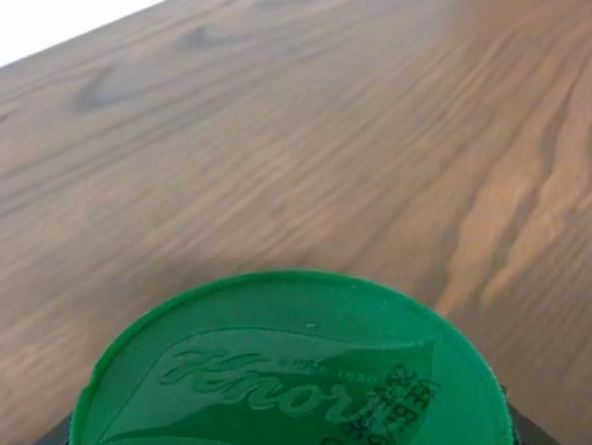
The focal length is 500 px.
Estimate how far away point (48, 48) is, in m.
0.380
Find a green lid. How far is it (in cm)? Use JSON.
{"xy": [292, 417], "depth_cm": 7.0}
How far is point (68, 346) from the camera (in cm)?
21.0
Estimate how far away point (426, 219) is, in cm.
24.0
